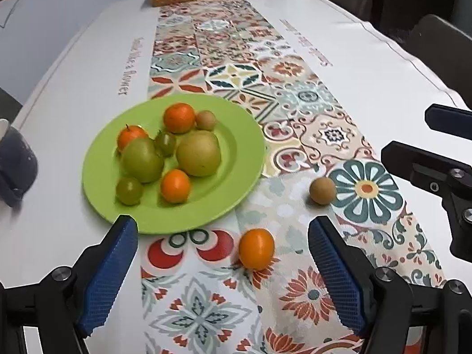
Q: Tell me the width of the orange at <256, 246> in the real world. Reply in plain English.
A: It's about 0.030 metres across.
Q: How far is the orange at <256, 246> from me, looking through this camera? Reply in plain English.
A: 0.214 metres, roughly.
